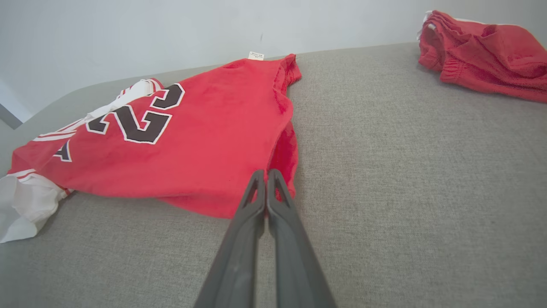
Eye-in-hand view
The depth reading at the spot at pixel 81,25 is 58 centimetres.
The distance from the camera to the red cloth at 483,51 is 20 centimetres.
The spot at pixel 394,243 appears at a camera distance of 14 centimetres.
